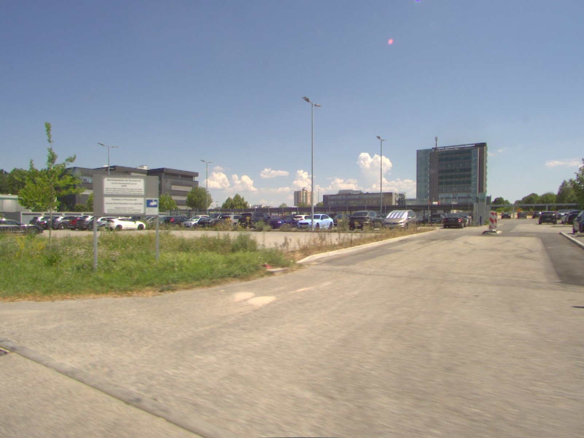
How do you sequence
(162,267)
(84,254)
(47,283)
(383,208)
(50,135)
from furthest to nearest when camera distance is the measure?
1. (383,208)
2. (50,135)
3. (84,254)
4. (162,267)
5. (47,283)

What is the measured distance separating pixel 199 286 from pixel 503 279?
22.1 feet

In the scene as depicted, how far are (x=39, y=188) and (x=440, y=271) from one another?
13400 mm

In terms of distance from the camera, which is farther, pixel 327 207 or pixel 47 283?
pixel 327 207

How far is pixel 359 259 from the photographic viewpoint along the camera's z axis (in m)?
11.4

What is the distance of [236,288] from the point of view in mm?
7532

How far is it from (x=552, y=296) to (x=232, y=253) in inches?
288

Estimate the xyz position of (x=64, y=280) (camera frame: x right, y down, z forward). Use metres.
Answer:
(-5.09, 1.32, 8.09)

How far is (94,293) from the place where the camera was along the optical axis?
7.54 m

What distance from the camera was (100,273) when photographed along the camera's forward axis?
328 inches

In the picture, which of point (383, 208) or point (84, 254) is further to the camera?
point (383, 208)

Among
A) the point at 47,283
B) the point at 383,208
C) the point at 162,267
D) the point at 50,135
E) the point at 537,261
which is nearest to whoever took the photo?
the point at 47,283

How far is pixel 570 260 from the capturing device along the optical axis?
34.6 feet

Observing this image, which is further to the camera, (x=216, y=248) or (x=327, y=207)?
(x=327, y=207)

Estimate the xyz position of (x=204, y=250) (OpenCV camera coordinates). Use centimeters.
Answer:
(-250, 88, 1032)

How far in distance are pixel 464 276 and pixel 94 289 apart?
26.9 feet

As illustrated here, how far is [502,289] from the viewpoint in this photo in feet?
22.7

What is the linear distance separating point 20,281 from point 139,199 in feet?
10.2

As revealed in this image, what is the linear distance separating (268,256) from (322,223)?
2202 cm

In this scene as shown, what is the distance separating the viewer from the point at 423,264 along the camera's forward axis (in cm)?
1003

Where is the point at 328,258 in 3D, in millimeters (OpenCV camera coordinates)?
(1235, 1274, 12029)

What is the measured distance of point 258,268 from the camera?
905 cm

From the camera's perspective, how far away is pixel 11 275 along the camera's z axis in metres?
8.92
